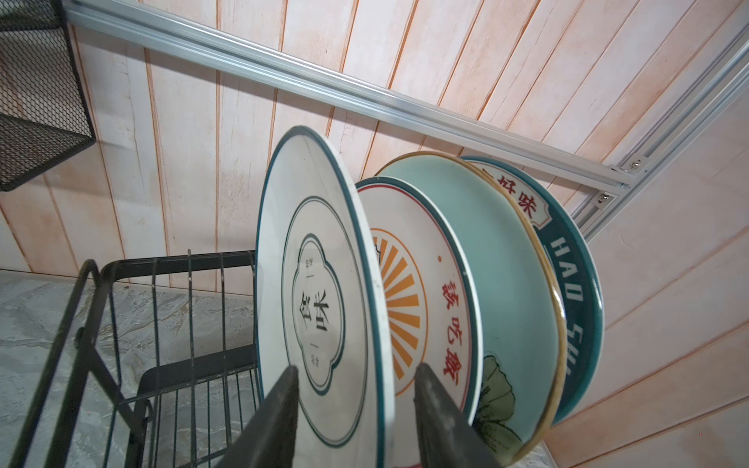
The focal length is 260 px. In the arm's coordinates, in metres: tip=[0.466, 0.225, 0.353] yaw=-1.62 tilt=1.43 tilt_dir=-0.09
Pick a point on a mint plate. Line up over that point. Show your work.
Mint plate: pixel (498, 263)
Going straight down, the gripper lands at: (353, 379)
Error right in the image ≈ 0.072 m
Error up in the image ≈ 0.053 m
Image right, in the arm's axes = (cos(yaw), sin(yaw)) = (cos(-1.62), sin(-1.62)) = (-0.049, -0.999)
Image up, in the arm's axes = (-sin(yaw), cos(yaw)) = (0.999, -0.049)
Move = error right · image right + error up · image up = 0.072 · (-0.049, -0.999) + 0.053 · (0.999, -0.049) = (0.049, -0.075) m
New position = tip + move = (0.466, 0.225) + (0.049, -0.075) = (0.515, 0.150) m
Distance to move = √(0.049² + (-0.075)²) = 0.090 m
Lined up already (within 0.02 m)? 0.090 ≥ 0.02, so no
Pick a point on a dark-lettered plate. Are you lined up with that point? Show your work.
Dark-lettered plate: pixel (575, 283)
Going straight down, the gripper lands at: (353, 379)
Error right in the image ≈ 0.124 m
Error up in the image ≈ 0.053 m
Image right, in the arm's axes = (cos(yaw), sin(yaw)) = (cos(-1.62), sin(-1.62)) = (-0.049, -0.999)
Image up, in the arm's axes = (-sin(yaw), cos(yaw)) = (0.999, -0.049)
Move = error right · image right + error up · image up = 0.124 · (-0.049, -0.999) + 0.053 · (0.999, -0.049) = (0.047, -0.126) m
New position = tip + move = (0.466, 0.225) + (0.047, -0.126) = (0.513, 0.099) m
Distance to move = √(0.047² + (-0.126)²) = 0.134 m
Lined up (within 0.02 m)? 0.134 ≥ 0.02, so no
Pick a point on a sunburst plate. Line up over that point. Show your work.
Sunburst plate: pixel (421, 283)
Going straight down, the gripper lands at: (353, 379)
Error right in the image ≈ 0.044 m
Error up in the image ≈ 0.062 m
Image right, in the arm's axes = (cos(yaw), sin(yaw)) = (cos(-1.62), sin(-1.62)) = (-0.049, -0.999)
Image up, in the arm's axes = (-sin(yaw), cos(yaw)) = (0.999, -0.049)
Move = error right · image right + error up · image up = 0.044 · (-0.049, -0.999) + 0.062 · (0.999, -0.049) = (0.060, -0.047) m
New position = tip + move = (0.466, 0.225) + (0.060, -0.047) = (0.526, 0.178) m
Distance to move = √(0.060² + (-0.047)²) = 0.076 m
Lined up already (within 0.02 m)? 0.076 ≥ 0.02, so no
